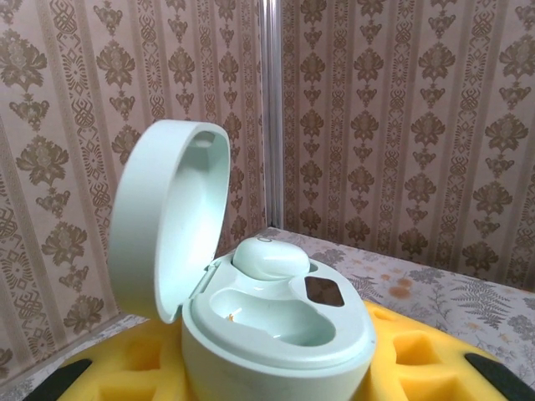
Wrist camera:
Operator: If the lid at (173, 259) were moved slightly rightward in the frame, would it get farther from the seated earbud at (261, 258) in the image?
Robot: no
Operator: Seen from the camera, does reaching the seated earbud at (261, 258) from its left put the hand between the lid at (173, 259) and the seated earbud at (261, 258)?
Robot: yes
